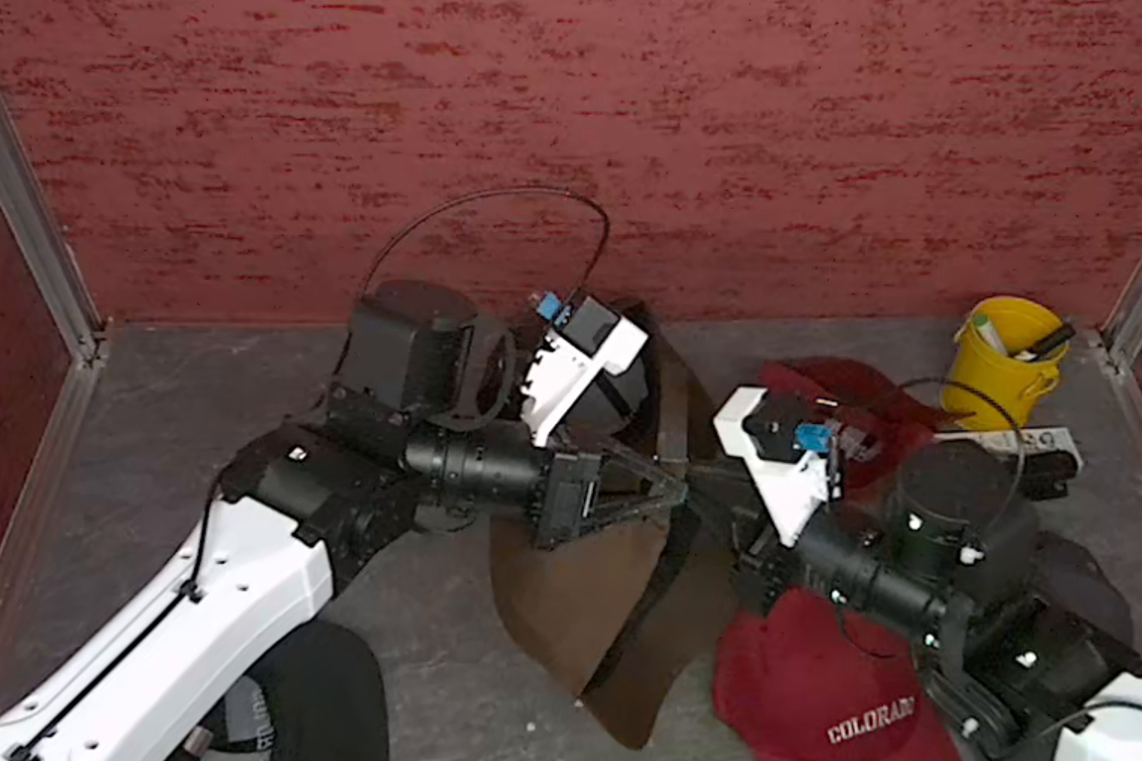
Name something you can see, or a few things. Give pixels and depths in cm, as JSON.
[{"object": "black baseball cap", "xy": [297, 742], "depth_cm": 90.1}, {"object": "yellow plastic bucket", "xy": [1007, 351], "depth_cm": 110.8}]
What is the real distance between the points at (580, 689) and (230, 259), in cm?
69.5
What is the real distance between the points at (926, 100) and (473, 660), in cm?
67.6
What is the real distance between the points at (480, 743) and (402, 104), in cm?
59.5
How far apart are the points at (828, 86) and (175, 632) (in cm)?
79.3
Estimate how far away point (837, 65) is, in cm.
100.1
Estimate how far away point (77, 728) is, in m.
0.450
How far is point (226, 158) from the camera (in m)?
1.087
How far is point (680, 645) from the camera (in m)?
0.870
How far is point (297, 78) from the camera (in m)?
1.015
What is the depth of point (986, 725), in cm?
55.7
